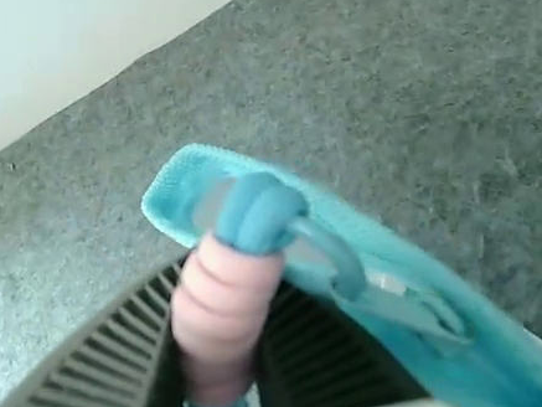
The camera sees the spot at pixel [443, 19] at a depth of 14 in.
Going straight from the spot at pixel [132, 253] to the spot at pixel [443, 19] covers 10 in.
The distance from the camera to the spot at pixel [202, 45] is 17 in.
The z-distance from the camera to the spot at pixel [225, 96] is 16 in.
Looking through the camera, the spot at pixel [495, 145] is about 13 in away.
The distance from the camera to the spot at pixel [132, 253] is 16 in.
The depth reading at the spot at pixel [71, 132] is 18 in.
